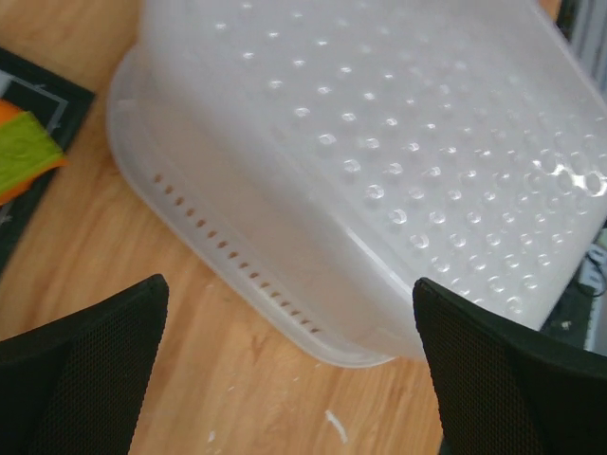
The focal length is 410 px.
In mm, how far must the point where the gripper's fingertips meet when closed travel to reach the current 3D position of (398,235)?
85

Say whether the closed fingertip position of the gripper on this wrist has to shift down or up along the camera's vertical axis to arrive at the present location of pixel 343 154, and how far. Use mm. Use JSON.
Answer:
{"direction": "up", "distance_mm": 56}

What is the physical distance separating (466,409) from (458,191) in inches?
5.82

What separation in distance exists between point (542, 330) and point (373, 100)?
35.8cm

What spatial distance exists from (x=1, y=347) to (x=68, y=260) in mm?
238

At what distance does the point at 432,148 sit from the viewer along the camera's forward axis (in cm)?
22.7

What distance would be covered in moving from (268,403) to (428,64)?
0.27 metres

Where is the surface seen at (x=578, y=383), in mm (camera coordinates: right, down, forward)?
(43, 25, 65)

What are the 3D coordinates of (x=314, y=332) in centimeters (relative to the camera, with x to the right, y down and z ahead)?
(0.9, 8.7, 34.1)

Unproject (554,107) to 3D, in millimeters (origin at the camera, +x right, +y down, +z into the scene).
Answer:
(159, -76, 263)

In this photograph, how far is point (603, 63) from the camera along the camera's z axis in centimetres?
52.0

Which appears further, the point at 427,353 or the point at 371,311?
the point at 371,311

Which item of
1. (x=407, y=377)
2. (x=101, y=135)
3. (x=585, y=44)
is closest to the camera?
(x=101, y=135)

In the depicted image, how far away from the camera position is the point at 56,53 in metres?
0.30

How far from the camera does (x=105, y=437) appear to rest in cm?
9.9

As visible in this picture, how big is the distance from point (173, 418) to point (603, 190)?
1.116 feet

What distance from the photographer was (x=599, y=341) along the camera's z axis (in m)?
0.47

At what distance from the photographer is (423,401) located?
382 millimetres

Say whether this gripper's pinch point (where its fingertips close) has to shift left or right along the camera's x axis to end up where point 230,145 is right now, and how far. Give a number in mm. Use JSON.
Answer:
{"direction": "left", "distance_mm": 29}

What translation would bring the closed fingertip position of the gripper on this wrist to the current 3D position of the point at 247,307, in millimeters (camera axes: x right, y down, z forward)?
(-41, 45, 182)

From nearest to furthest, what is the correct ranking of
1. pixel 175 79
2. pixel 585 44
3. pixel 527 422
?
pixel 527 422, pixel 175 79, pixel 585 44

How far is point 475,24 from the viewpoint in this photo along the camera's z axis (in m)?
0.25

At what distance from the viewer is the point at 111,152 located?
30.4cm

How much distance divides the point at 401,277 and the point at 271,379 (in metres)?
0.17

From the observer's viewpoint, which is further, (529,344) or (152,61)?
(152,61)

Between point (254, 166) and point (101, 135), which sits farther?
point (101, 135)

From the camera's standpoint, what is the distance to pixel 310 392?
34.4cm
